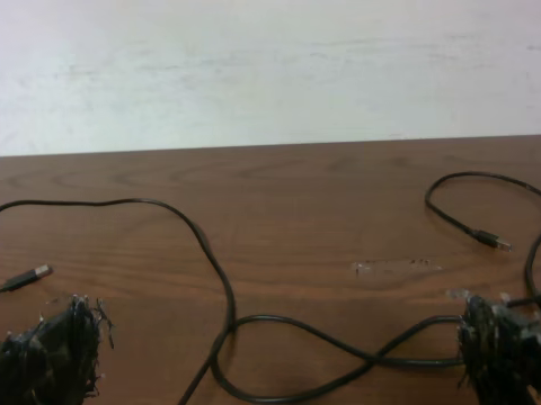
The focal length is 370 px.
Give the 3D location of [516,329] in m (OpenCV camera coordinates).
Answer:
(0.050, 0.026, 0.074)

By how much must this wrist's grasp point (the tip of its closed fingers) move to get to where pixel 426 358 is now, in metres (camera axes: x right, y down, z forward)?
(0.112, 0.077, 0.166)

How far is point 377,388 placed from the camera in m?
0.245

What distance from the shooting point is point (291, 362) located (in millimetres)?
268

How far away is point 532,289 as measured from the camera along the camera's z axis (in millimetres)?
302

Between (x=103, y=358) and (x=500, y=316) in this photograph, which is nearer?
(x=500, y=316)

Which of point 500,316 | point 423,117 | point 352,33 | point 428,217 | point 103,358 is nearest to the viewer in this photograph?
point 500,316

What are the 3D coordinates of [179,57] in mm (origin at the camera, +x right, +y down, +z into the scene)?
(-138, -221, 555)

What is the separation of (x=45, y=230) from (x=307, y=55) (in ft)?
1.389

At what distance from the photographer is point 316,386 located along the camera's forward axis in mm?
251

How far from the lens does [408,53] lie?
515 millimetres

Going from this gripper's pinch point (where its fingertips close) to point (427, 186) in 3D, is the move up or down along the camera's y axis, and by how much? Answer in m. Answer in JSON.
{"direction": "up", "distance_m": 0.055}

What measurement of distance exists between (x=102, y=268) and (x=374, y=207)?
30.8 centimetres

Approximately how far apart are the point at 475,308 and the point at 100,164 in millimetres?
624

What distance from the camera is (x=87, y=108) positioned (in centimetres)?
61.6

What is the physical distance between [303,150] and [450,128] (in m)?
0.228

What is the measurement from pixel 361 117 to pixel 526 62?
0.235 m

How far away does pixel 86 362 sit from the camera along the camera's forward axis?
0.089 meters

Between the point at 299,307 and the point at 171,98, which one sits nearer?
the point at 299,307

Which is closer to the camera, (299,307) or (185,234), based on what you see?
(299,307)

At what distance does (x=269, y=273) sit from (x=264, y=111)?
313 millimetres

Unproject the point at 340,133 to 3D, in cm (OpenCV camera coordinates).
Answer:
(11.2, -11.1, 58.5)

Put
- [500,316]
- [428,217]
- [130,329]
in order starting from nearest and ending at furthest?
1. [500,316]
2. [130,329]
3. [428,217]

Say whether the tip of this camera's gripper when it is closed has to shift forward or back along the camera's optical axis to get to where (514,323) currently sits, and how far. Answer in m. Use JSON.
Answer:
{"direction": "back", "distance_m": 0.019}

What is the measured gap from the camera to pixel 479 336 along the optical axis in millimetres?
86

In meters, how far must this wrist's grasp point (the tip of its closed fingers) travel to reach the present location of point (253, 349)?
0.203

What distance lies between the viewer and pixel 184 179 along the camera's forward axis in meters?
0.535
